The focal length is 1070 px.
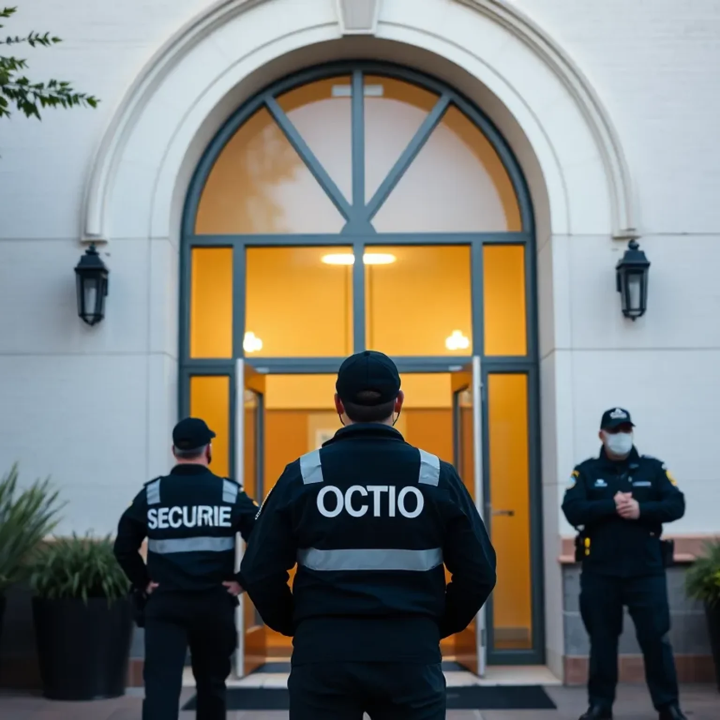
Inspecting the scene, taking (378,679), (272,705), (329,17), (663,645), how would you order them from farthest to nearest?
1. (329,17)
2. (272,705)
3. (663,645)
4. (378,679)

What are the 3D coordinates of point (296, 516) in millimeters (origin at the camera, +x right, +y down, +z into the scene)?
(-199, 490, 3354)

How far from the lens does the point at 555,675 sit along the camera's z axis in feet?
28.0

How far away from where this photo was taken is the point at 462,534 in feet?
11.1

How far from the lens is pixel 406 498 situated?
10.9 ft

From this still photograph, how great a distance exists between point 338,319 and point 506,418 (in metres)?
1.69

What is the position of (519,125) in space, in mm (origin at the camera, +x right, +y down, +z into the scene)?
(1336, -1965, 8984)

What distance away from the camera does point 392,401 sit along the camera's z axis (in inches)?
138

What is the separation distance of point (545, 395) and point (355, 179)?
2.49 meters

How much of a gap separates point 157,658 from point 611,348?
186 inches

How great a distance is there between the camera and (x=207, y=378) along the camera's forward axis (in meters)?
9.21

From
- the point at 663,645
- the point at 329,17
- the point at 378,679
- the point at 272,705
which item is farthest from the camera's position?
the point at 329,17

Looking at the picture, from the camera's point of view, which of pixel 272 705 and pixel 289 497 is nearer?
pixel 289 497

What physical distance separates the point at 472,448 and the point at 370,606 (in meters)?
5.89

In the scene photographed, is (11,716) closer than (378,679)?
No

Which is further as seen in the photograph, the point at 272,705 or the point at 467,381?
the point at 467,381

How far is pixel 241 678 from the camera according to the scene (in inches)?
334

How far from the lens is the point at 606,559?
21.7 ft

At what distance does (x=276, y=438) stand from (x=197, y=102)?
207 inches

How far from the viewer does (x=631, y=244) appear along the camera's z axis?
28.2 feet

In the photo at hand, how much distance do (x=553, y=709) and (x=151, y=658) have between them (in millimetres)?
3310

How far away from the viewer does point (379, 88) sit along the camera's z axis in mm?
9602

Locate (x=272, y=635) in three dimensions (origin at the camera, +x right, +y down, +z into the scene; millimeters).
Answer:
(-836, 2635, 10242)
